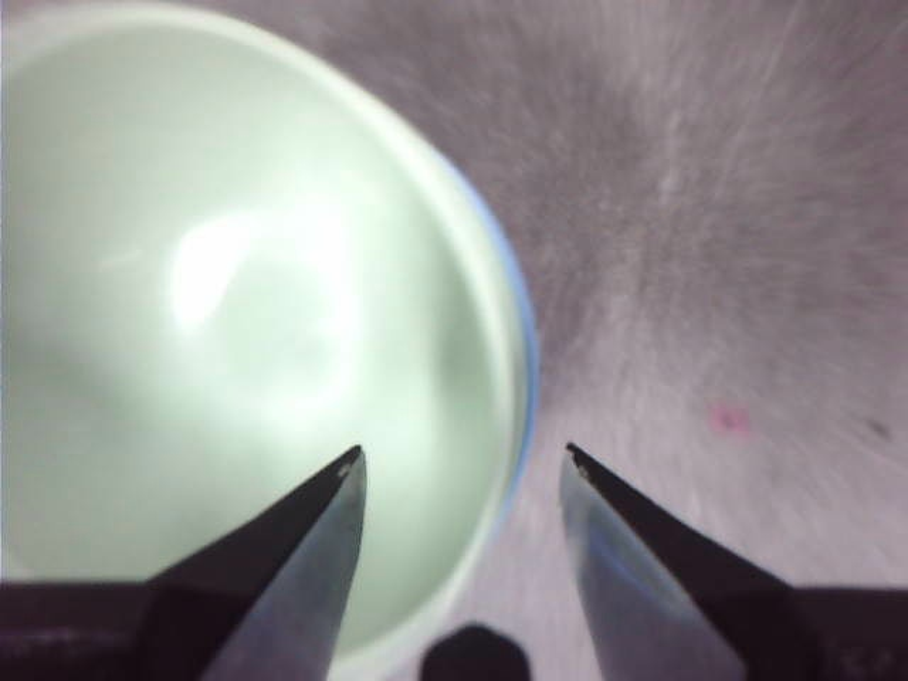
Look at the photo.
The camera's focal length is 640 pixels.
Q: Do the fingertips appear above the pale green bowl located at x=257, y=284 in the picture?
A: No.
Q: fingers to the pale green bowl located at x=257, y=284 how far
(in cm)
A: The pale green bowl is 10.1 centimetres away.
